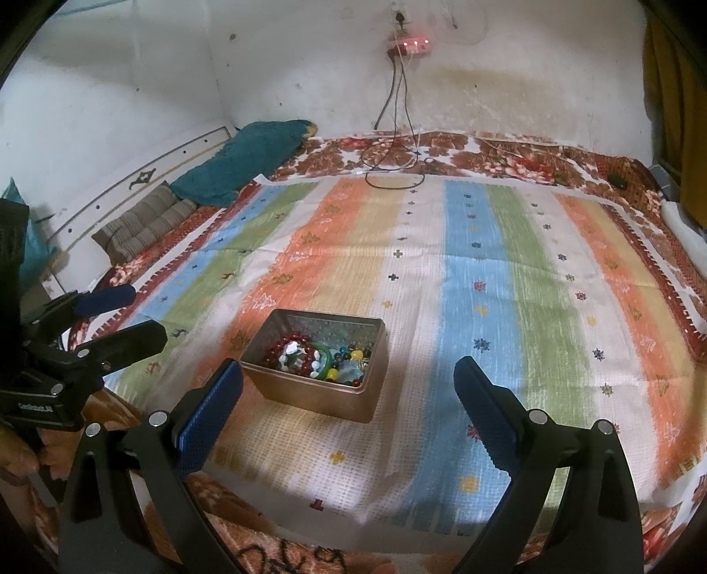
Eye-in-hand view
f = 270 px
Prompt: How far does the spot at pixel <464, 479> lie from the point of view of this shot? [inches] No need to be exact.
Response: Around 8 inches.

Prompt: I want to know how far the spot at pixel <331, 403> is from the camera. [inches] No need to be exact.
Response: 10 inches or so.

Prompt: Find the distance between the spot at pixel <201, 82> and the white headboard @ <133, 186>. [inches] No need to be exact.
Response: I'd say 27 inches.

